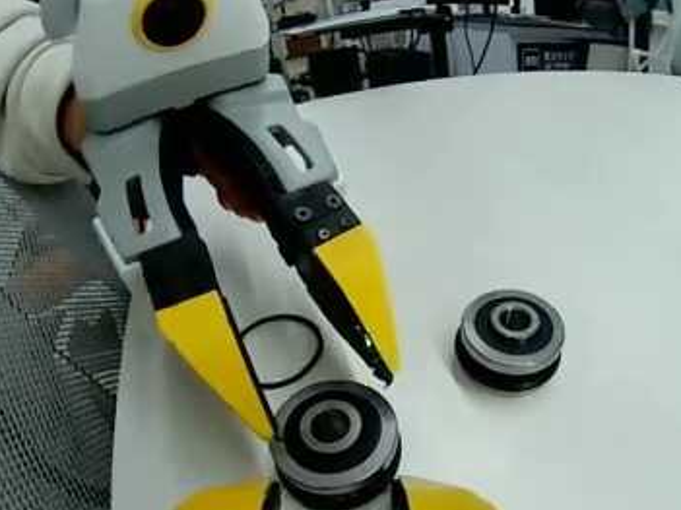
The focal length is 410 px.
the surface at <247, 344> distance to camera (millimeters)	182
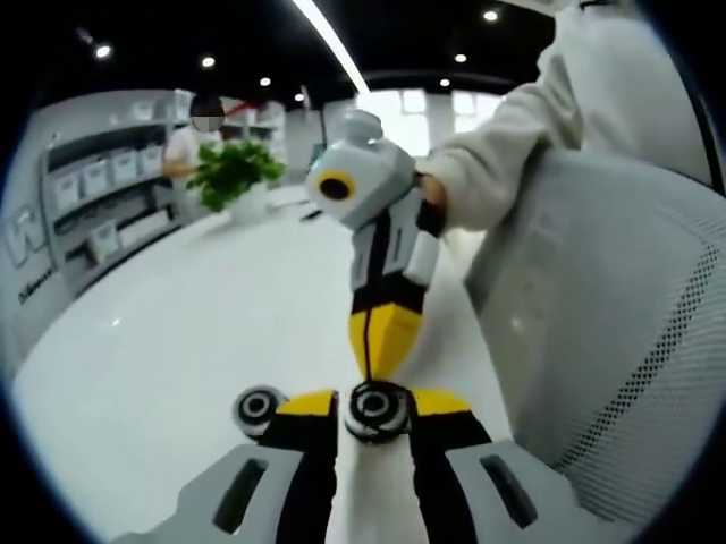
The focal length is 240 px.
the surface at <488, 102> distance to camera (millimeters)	3682
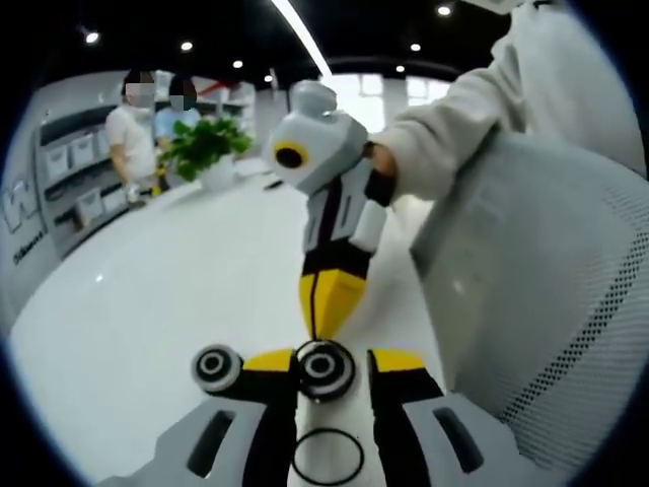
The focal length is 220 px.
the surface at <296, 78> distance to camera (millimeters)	3845
